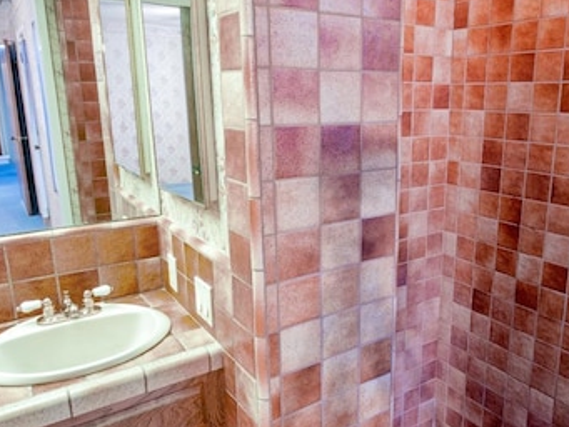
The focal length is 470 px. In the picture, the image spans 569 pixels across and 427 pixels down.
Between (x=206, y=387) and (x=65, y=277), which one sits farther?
(x=65, y=277)

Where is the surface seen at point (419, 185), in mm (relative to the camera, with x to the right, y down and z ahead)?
(585, -118, 1925)

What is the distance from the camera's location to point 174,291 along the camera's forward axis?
1609 millimetres

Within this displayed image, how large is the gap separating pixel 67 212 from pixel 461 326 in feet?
5.23

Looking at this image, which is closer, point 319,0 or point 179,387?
point 319,0

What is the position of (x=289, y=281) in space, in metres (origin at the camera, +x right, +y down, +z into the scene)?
(0.02, 0.15, 1.03)

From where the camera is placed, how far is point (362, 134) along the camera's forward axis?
3.41 ft

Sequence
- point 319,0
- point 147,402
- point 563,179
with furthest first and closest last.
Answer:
1. point 563,179
2. point 147,402
3. point 319,0

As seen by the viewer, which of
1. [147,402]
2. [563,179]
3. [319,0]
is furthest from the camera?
[563,179]

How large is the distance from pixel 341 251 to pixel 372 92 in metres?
0.37

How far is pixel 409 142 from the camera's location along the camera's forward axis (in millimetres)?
1859

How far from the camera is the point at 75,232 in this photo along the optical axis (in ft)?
5.17

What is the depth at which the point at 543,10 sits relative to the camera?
1.48 meters

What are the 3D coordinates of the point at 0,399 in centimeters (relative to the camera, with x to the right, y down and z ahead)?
(-61, 41, 116)

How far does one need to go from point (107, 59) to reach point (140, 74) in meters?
0.14

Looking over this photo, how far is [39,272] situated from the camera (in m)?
1.55

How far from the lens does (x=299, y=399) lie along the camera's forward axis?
1104 mm

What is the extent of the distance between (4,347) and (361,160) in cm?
109

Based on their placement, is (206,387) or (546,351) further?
(546,351)

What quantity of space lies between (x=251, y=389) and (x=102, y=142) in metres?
1.02

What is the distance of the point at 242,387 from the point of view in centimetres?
117

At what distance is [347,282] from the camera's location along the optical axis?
3.60 feet

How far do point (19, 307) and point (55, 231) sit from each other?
24 cm
